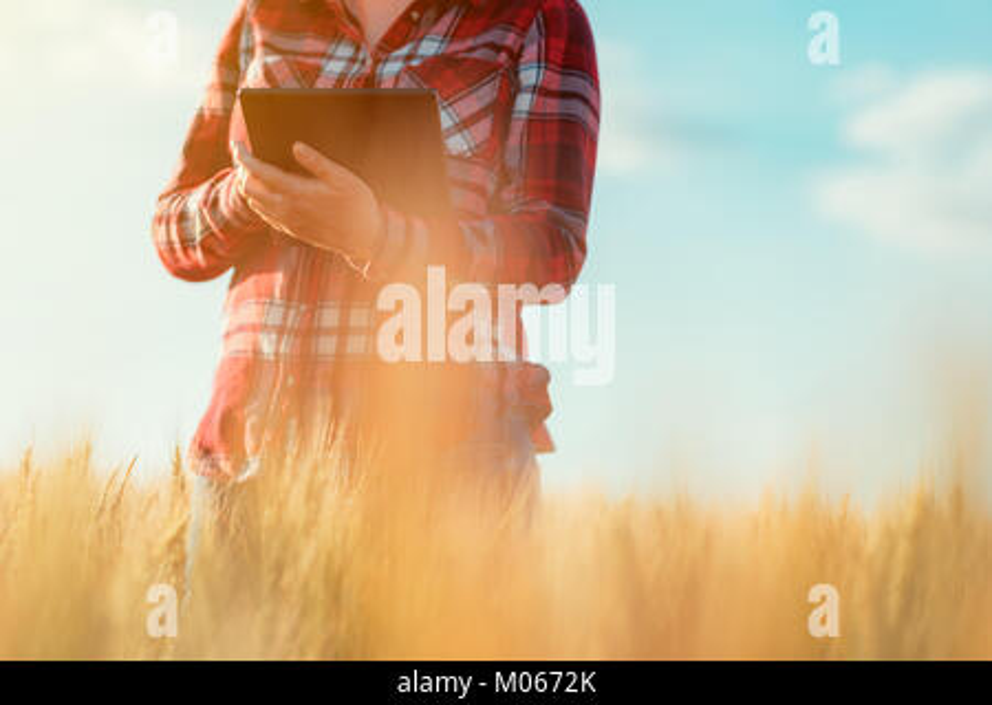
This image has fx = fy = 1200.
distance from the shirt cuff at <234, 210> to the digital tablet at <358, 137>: 0.23 meters
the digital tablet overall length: 0.24 meters
